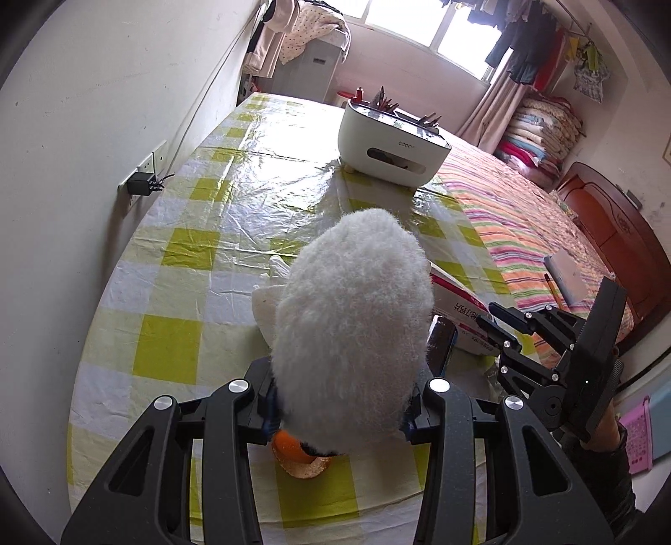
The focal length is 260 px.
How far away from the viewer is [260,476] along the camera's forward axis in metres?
0.133

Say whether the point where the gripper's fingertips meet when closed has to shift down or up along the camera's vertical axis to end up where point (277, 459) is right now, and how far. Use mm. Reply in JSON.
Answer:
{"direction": "down", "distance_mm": 95}

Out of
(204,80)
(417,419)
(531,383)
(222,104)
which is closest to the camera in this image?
(417,419)

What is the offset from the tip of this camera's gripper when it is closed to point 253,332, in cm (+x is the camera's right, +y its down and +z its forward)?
(-7.0, 1.4, 7.6)

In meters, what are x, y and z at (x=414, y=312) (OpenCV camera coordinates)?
(0.024, 0.012, 0.077)

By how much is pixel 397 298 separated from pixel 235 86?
1530 mm

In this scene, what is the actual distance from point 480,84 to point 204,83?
2760mm

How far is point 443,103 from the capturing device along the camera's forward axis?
2.133 m

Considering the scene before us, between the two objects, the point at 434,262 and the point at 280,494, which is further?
the point at 434,262

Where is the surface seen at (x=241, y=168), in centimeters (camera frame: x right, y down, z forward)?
(-14.8, -16.5, 35.7)

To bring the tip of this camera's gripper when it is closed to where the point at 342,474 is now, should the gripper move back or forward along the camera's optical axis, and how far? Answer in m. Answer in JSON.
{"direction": "forward", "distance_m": 0.020}

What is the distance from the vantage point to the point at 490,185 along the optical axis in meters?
0.749

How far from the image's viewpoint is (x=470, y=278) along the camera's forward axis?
358 mm

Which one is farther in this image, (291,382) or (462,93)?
(462,93)

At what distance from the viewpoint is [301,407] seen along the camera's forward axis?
7.5 centimetres

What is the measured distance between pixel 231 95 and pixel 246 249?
1309 millimetres

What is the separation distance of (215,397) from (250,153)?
42.6 cm

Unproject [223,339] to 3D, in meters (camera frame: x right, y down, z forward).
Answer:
(-0.093, 0.053, 0.192)

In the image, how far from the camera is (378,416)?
73 mm

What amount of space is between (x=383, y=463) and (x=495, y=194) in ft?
2.761

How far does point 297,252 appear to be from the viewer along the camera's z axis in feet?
0.924

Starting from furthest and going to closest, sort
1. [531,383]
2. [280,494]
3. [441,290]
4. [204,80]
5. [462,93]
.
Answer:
[462,93]
[204,80]
[441,290]
[531,383]
[280,494]

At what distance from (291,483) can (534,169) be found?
2846mm

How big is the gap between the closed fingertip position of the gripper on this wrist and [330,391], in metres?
0.058

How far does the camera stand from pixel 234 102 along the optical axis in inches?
45.46

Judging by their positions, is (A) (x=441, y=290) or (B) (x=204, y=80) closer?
(A) (x=441, y=290)

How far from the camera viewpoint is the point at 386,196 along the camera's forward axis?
434 mm
